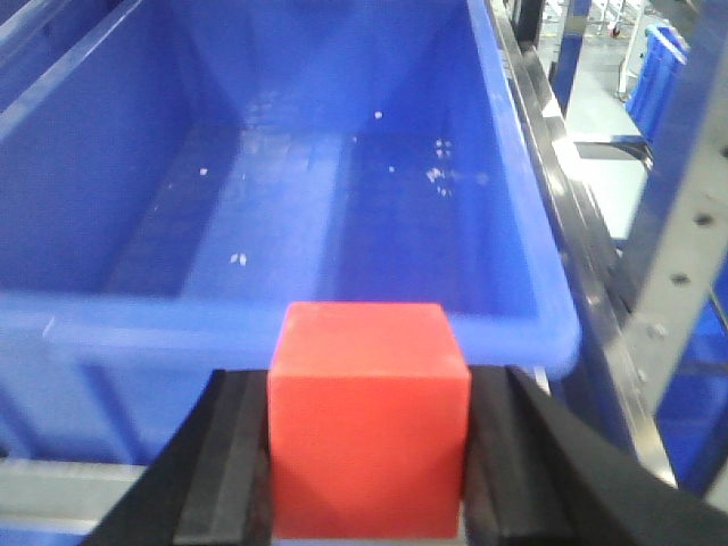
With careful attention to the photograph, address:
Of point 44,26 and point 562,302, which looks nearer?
point 562,302

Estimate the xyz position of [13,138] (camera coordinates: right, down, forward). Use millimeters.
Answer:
(-230, -75, 372)

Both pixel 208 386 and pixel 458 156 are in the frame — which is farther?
pixel 458 156

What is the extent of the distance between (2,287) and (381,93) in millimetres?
428

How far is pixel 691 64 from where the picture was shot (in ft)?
1.181

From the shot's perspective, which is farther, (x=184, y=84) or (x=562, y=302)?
(x=184, y=84)

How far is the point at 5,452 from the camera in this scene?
1.213 feet

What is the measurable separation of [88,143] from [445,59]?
367 millimetres

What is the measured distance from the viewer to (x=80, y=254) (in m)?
0.452

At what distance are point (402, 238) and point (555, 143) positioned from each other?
0.252 metres

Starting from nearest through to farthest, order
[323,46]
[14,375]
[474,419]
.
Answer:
[474,419], [14,375], [323,46]

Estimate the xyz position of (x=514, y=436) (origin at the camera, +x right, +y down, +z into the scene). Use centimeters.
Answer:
(2.3, 2.9, 8.9)

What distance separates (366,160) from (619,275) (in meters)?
0.297

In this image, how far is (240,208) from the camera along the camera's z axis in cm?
57.0

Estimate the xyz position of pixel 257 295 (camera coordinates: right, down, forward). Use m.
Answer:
(-0.092, 0.036, 0.485)

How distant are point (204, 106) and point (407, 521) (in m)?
0.641

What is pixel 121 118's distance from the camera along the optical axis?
1.674 ft

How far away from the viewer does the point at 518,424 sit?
92 mm

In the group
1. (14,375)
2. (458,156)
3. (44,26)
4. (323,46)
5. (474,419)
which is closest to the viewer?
(474,419)

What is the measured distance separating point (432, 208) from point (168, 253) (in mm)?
260

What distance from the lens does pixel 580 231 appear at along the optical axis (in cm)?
53.7

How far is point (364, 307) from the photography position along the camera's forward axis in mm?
120

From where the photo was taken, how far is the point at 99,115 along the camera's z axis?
1.560 feet
